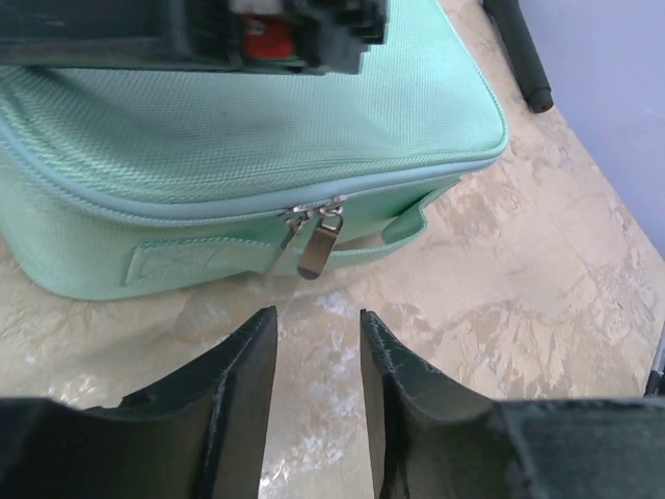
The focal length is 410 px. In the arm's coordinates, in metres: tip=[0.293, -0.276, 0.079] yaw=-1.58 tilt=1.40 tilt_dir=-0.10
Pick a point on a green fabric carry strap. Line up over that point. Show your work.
Green fabric carry strap: at (220, 257)
Where the gripper would land: (253, 364)
Error right in the image ~ -0.034 m
Error up in the image ~ 0.025 m
Image right, in the arm's axes = (cos(yaw), sin(yaw)) = (cos(-1.58), sin(-1.58)) = (-0.009, -1.000)
Image up, in the arm's axes = (-sin(yaw), cos(yaw)) = (1.000, -0.009)
Move = error right * image right + error up * image up = -0.034 * (-0.009, -1.000) + 0.025 * (1.000, -0.009) = (0.025, 0.034) m
Goal = tip + move = (0.293, -0.276) + (0.025, 0.034) = (0.318, -0.242) m
Distance to move = sqrt(0.025**2 + 0.034**2) = 0.042 m
Lined up before the move (within 0.02 m)? 0.042 >= 0.02, so no
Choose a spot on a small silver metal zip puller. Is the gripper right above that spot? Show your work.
Small silver metal zip puller: at (324, 238)
Where the gripper would land: (253, 364)
Error right in the image ~ -0.001 m
Error up in the image ~ 0.029 m
Image right, in the arm's axes = (cos(yaw), sin(yaw)) = (cos(-1.58), sin(-1.58)) = (-0.009, -1.000)
Image up, in the arm's axes = (-sin(yaw), cos(yaw)) = (1.000, -0.009)
Move = error right * image right + error up * image up = -0.001 * (-0.009, -1.000) + 0.029 * (1.000, -0.009) = (0.029, 0.001) m
Goal = tip + move = (0.293, -0.276) + (0.029, 0.001) = (0.322, -0.275) m
Distance to move = sqrt(0.029**2 + 0.001**2) = 0.029 m
Lined up (within 0.02 m)? 0.029 >= 0.02, so no
